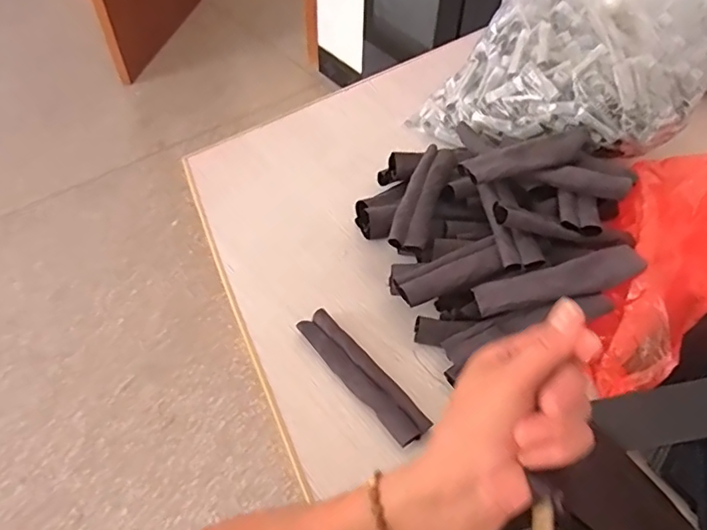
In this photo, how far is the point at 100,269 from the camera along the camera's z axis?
5.256ft

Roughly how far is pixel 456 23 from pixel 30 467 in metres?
1.39

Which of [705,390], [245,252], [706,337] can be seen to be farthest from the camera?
[245,252]

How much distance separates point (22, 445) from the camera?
121.7 centimetres

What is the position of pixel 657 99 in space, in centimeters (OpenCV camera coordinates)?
(33.0, -17.9, 57.8)

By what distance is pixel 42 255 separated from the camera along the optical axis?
5.299ft

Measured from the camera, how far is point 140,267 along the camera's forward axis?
5.224 feet

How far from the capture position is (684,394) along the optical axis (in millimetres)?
443

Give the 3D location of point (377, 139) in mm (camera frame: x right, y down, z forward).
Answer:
(34, -175, 742)

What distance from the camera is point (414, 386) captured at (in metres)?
0.49

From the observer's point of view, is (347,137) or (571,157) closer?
(571,157)

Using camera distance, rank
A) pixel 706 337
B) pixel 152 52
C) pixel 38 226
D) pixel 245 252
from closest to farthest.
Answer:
pixel 706 337 → pixel 245 252 → pixel 38 226 → pixel 152 52

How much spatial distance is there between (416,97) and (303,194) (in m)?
0.22

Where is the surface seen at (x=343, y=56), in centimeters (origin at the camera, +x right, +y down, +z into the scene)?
(-4.5, -91.7, 234.4)

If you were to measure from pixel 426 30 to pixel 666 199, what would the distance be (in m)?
0.96

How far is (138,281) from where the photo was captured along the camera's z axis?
1.55 m

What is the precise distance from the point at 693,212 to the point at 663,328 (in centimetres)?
17.8

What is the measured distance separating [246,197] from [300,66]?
1.66 metres

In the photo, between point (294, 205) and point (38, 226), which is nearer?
point (294, 205)

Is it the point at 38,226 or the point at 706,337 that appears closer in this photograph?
the point at 706,337

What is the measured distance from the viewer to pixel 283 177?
0.73 meters

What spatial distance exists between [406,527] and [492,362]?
4.25 inches

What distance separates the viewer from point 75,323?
4.768ft
